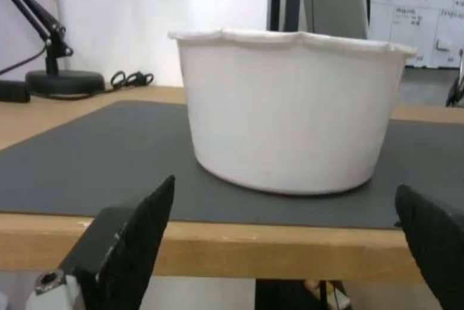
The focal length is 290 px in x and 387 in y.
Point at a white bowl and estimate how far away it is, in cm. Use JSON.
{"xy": [292, 106], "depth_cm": 21.5}
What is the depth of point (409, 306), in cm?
145.5
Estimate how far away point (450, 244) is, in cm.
9.4
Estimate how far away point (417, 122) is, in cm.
57.8
